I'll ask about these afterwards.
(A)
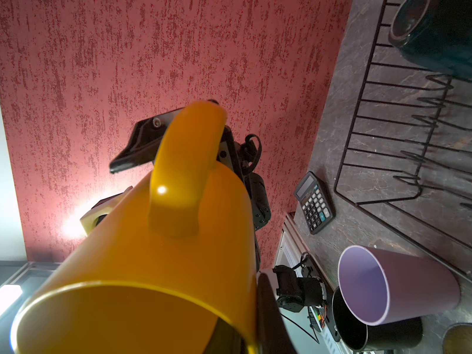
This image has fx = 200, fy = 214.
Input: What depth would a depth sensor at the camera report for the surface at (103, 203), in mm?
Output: 190 millimetres
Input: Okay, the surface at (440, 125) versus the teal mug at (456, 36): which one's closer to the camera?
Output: the teal mug at (456, 36)
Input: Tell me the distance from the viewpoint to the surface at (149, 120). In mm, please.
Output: 147 millimetres
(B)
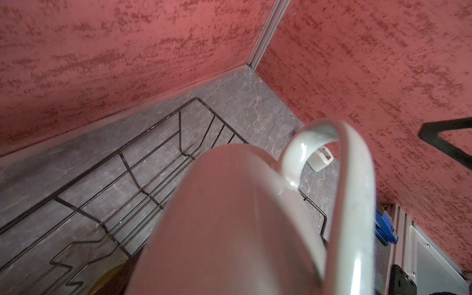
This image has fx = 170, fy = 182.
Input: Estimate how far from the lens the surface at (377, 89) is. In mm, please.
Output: 481 millimetres
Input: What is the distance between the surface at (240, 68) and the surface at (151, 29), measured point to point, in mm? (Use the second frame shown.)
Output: 376 millimetres
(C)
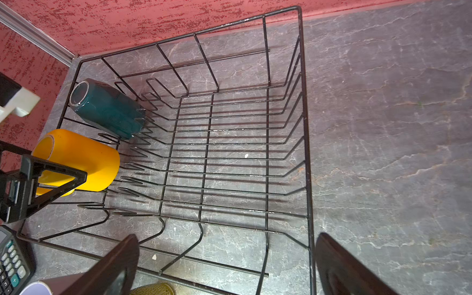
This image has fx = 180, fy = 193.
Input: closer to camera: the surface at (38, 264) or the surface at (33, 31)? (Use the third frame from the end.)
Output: the surface at (33, 31)
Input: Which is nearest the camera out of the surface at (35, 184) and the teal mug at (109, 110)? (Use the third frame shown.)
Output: the surface at (35, 184)
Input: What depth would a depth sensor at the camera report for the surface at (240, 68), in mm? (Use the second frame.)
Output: 631 millimetres
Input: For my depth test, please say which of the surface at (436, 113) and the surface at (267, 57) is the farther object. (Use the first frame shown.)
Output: the surface at (267, 57)
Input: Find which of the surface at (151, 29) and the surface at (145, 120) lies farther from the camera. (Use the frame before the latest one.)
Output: the surface at (145, 120)
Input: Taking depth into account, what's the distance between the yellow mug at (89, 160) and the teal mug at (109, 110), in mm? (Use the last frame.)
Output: 90 millimetres
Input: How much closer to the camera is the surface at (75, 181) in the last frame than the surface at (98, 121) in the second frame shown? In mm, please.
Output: 110 millimetres
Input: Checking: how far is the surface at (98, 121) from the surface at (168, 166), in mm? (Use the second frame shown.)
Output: 172 millimetres
